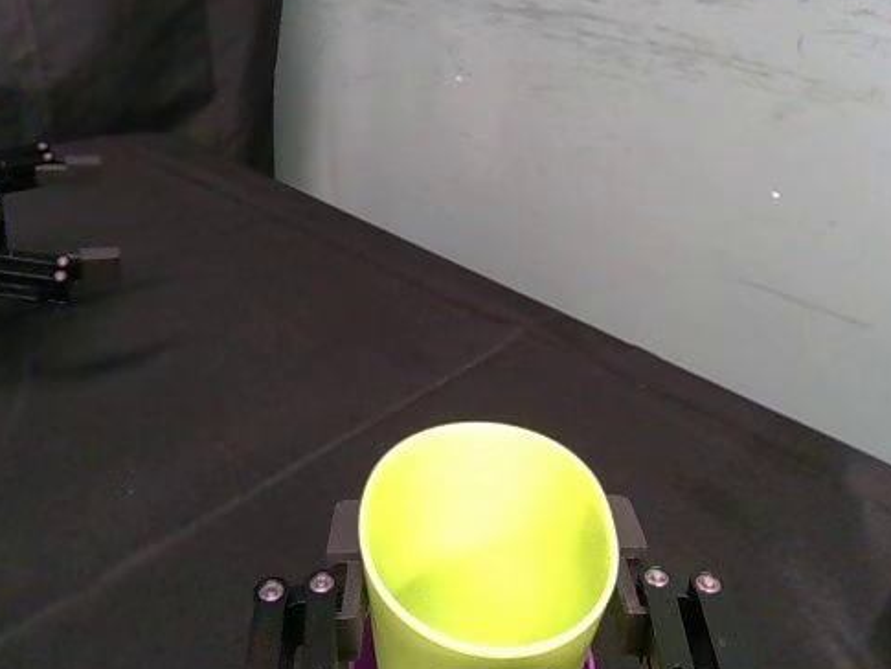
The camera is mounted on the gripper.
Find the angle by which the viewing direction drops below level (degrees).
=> Approx. 31°
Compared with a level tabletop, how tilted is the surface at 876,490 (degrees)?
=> Approx. 0°
